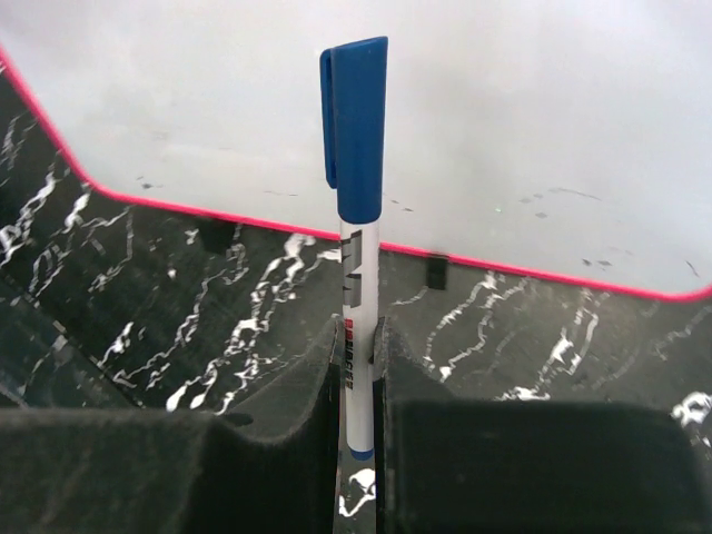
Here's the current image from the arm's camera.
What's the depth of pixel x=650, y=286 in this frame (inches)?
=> Close to 10.6 in.
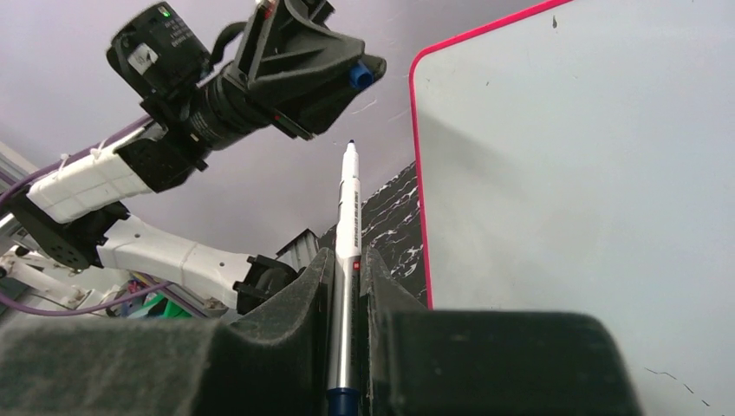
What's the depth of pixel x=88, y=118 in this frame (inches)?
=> Close to 25.9 in.
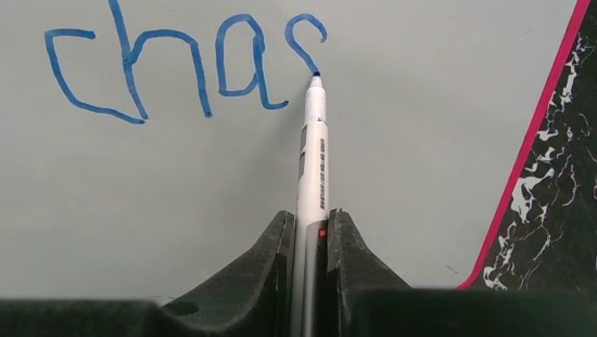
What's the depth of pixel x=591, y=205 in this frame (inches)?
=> Close to 15.3 in.
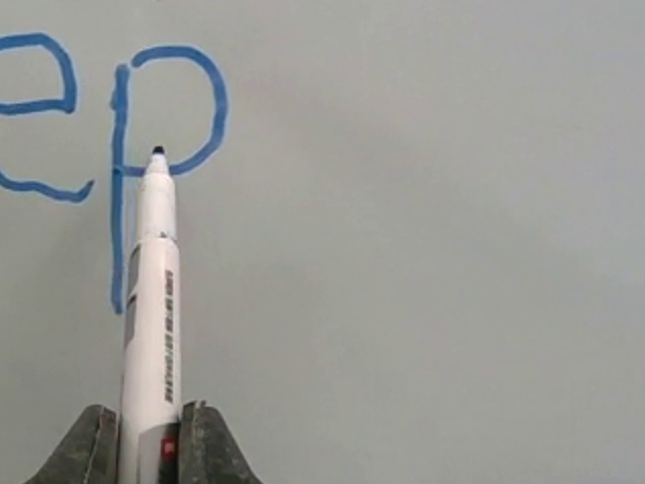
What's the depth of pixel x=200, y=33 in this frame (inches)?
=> Close to 8.0 in.
